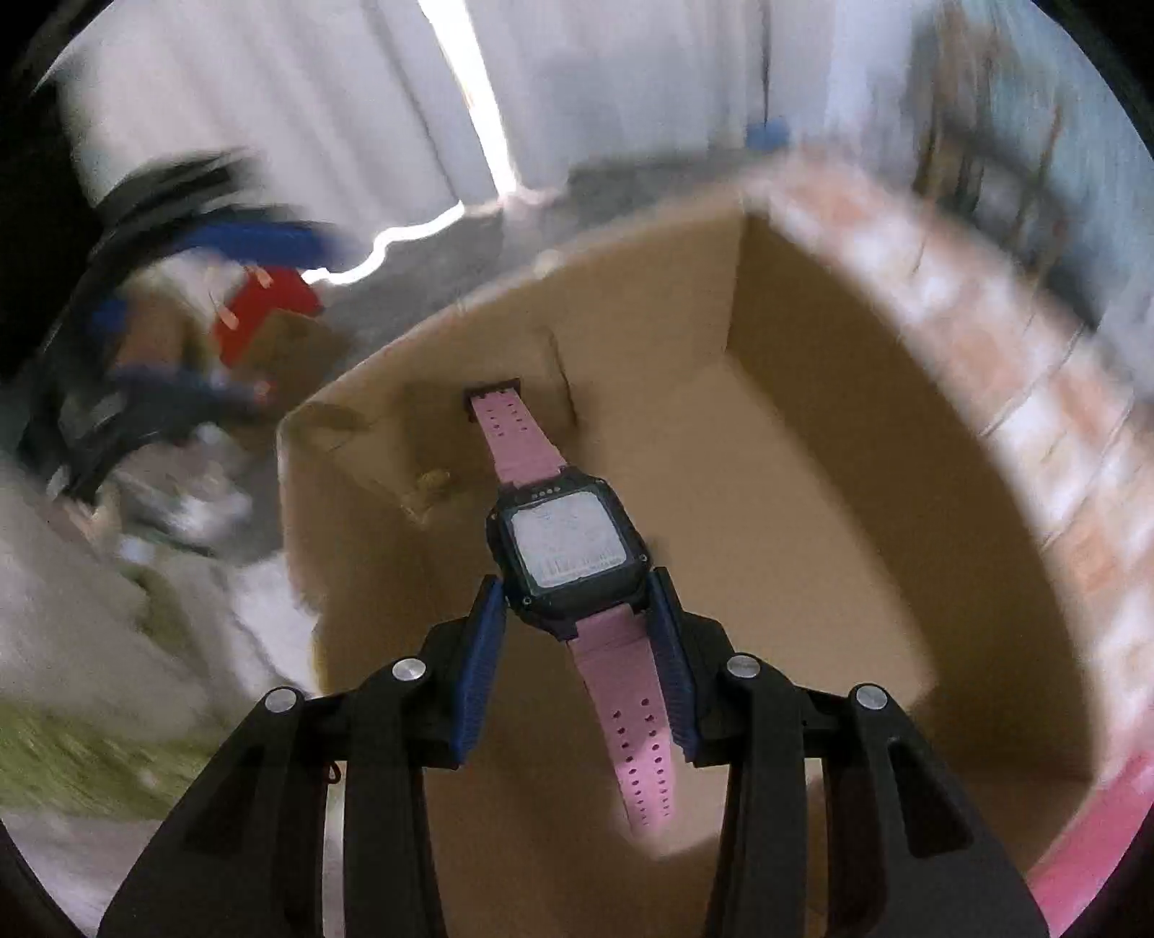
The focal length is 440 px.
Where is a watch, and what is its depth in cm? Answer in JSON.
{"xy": [570, 555], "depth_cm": 11.6}
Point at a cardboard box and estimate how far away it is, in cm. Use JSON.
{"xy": [815, 499], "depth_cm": 21.7}
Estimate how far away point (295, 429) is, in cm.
15.2
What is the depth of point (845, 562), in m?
0.201
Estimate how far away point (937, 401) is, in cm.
12.8
